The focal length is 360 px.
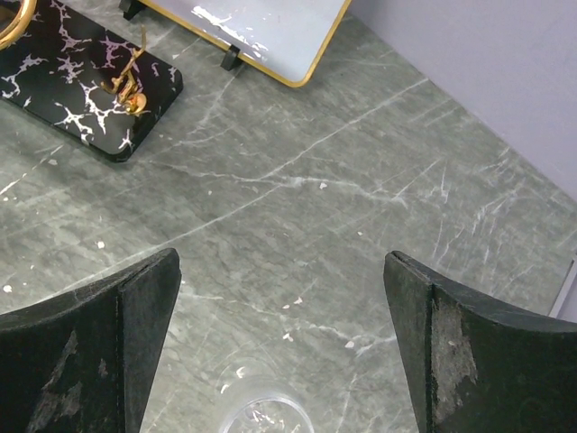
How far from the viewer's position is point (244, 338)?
1.266ft

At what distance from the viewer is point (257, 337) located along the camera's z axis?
0.389 metres

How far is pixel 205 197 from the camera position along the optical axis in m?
0.420

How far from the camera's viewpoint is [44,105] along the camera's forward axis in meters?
0.393

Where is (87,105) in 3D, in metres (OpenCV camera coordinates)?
(-0.239, -0.125, 0.402)

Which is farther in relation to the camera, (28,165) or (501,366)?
(28,165)

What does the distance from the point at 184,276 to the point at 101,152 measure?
0.553ft

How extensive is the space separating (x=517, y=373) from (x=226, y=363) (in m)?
0.355

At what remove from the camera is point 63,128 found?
1.281ft

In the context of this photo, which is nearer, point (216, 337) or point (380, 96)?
point (216, 337)

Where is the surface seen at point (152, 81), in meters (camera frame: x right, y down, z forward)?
(-0.172, -0.160, 0.426)

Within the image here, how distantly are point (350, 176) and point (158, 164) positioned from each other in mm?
239

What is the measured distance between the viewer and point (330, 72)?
0.504 meters

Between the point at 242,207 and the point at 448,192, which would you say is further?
the point at 448,192

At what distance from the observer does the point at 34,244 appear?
37.0cm

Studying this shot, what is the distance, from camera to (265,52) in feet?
1.471

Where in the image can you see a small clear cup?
(267, 419)

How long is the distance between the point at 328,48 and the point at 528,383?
20.81 inches
